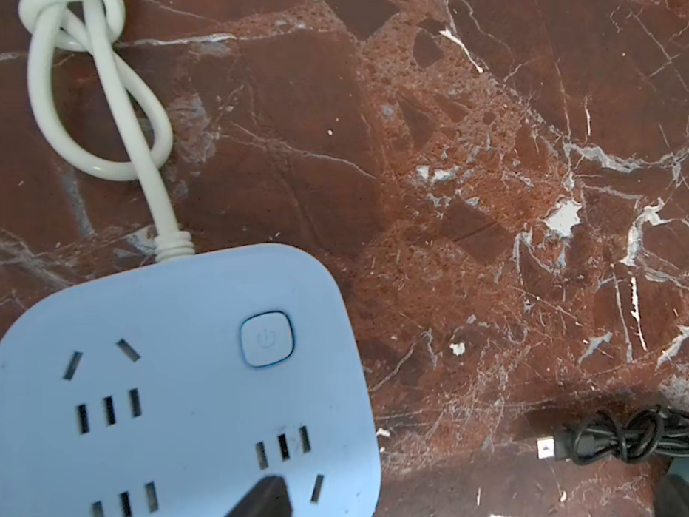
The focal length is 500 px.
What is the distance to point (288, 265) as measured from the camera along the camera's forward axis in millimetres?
176

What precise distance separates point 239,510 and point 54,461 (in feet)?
0.30

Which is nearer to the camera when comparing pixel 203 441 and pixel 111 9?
pixel 203 441

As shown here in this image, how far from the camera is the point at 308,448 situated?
167 millimetres

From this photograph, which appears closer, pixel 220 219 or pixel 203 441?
pixel 203 441

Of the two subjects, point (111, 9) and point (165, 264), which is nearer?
point (165, 264)

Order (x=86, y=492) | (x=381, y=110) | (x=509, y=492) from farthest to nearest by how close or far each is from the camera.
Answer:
(x=381, y=110) → (x=509, y=492) → (x=86, y=492)

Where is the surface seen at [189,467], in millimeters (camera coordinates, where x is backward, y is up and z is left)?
(-164, -56, 41)

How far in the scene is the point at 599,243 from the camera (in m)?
0.22

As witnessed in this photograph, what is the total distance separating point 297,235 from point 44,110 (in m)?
0.09

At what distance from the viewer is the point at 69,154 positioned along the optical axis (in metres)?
0.19

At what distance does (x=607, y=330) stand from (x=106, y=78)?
0.725 feet

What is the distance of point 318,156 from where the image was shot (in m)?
0.21

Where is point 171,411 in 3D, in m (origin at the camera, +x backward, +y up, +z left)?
(-0.166, -0.041, 0.047)

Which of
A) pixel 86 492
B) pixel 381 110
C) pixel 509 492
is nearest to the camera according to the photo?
pixel 86 492

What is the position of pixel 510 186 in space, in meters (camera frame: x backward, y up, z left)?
(-0.219, 0.032, -0.077)

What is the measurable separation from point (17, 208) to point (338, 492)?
14.2 centimetres

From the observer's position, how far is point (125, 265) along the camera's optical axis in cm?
20.2

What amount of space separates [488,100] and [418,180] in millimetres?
53

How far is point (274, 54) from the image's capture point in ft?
0.72

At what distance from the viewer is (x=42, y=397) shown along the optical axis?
165 mm

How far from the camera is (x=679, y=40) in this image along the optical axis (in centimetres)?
24.3

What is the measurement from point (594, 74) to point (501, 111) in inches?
2.41
